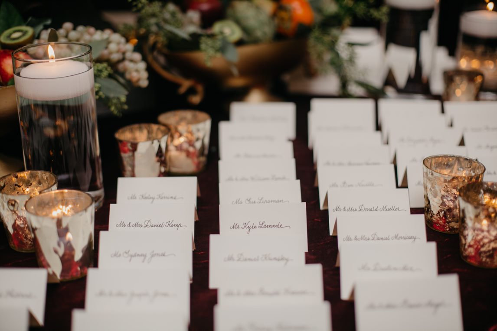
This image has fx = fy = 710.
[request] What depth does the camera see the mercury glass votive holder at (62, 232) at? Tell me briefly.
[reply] The mercury glass votive holder at (62, 232) sits about 667 millimetres away.
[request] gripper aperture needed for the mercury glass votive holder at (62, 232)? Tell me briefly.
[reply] It's about 57 millimetres across.
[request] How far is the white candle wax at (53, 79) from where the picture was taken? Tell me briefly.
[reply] Somewhere near 730 millimetres.
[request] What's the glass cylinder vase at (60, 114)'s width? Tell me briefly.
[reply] roughly 83 millimetres
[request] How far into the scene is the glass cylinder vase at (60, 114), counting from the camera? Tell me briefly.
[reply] It's roughly 747 millimetres from the lens.
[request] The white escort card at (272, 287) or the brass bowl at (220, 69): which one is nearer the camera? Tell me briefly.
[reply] The white escort card is the nearer one.
